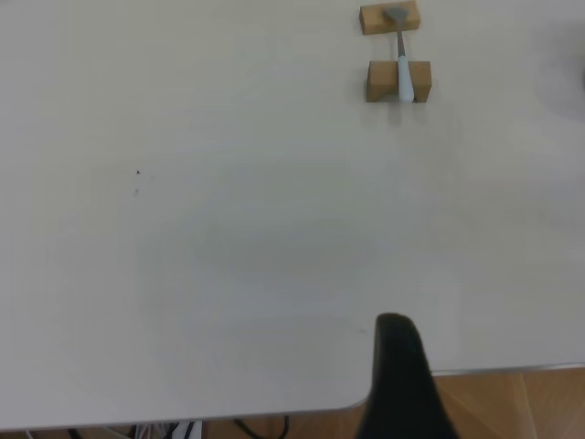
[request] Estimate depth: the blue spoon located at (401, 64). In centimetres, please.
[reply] Its depth is about 55.5 cm.
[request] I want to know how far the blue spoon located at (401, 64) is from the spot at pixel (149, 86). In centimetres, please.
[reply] Around 26.6 cm, point to point.
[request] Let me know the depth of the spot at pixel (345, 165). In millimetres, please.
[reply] It's roughly 552 mm from the lens.
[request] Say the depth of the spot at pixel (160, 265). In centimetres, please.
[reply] 50.9 cm.
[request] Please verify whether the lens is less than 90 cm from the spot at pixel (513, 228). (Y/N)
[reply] Y
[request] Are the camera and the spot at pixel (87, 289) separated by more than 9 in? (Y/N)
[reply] Y
